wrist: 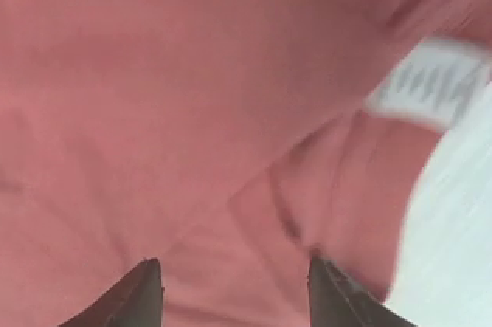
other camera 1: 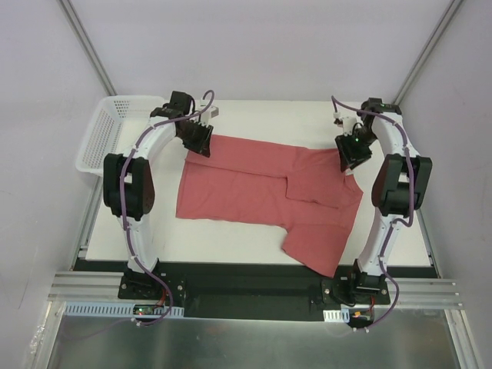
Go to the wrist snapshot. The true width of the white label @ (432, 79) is three centimetres.
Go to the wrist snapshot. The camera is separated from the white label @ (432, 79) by eighteen centimetres.
